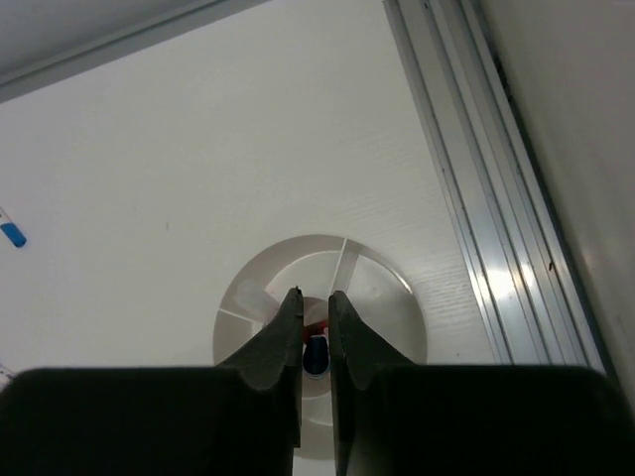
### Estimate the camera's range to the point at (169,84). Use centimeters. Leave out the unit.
42.7

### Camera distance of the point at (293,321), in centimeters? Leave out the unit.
11.0

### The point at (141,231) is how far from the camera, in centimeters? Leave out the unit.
40.4

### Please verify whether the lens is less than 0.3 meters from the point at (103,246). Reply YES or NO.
NO

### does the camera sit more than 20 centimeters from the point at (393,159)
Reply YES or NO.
YES

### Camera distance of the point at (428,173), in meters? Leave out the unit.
0.354

